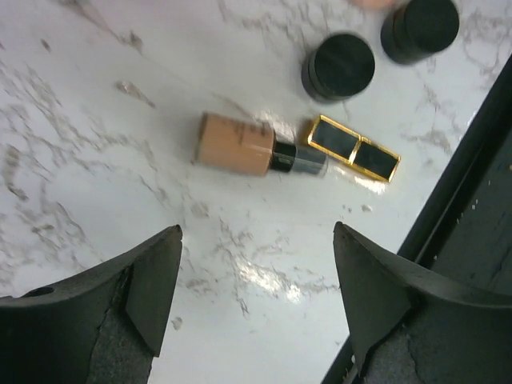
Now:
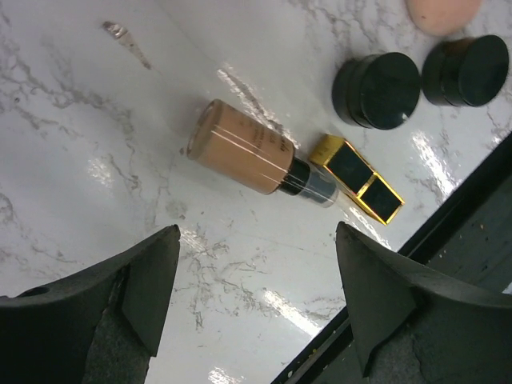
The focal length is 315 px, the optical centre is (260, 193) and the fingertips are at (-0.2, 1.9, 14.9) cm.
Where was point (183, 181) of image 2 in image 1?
[199, 185]
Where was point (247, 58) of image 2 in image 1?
[224, 77]
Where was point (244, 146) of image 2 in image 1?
[230, 140]
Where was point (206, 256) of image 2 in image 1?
[234, 245]
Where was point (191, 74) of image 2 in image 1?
[184, 102]
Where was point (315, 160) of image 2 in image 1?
[303, 141]
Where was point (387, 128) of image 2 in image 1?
[354, 94]
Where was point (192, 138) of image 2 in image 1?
[195, 148]
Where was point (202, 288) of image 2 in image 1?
[238, 275]
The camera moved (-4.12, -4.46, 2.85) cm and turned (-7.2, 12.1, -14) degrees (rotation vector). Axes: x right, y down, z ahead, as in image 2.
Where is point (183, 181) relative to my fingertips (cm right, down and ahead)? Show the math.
Match in image 1: (199, 185)
Lens distortion: small
With the camera's turn undone = (199, 185) rotated by (7.2, -12.1, 14) degrees = (134, 119)
Parallax in y = 119 - 181 = -62 px
Pixels from centre = 119 - 193 = -74 px
Depth = (focal length * move down - pixels from centre * move ahead) / parallax = (315 * (-4.46) - (-74) * 2.85) / (-62) = (-1404.9 - (-210.9)) / (-62) = -1194 / (-62) = 19.3 cm
Right of the camera = (x - centre x) * depth / focal length = (183 - 260) * 19.3 / 315 = -4.7 cm
Down from the camera = (y - centre y) * depth / focal length = (181 - 193) * 19.3 / 315 = -0.7 cm
Offset = (right, down, depth) - fingertips = (-4.7, -0.7, 19.3) - (-0.2, 1.9, 14.9) = (-4.5, -2.6, 4.4) cm
Is that point where the fingertips would close? no
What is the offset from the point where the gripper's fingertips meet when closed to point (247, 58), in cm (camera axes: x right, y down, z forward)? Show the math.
Match in image 1: (224, 77)
Lens distortion: small
With the camera's turn undone = (224, 77) rotated by (7.2, -12.1, 14) degrees = (188, 10)
Parallax in x = 188 - 247 = -59 px
Pixels from centre = 188 - 260 = -72 px
Depth = (focal length * move right - pixels from centre * move ahead) / parallax = (315 * (-4.12) - (-72) * 2.85) / (-59) = (-1297.8 - (-205.2)) / (-59) = -1092.6 / (-59) = 18.5 cm
Right of the camera = (x - centre x) * depth / focal length = (247 - 260) * 18.5 / 315 = -0.8 cm
Down from the camera = (y - centre y) * depth / focal length = (58 - 193) * 18.5 / 315 = -7.9 cm
Offset = (right, down, depth) - fingertips = (-0.8, -7.9, 18.5) - (-0.2, 1.9, 14.9) = (-0.6, -9.8, 3.6) cm
Is that point where the fingertips would close? no
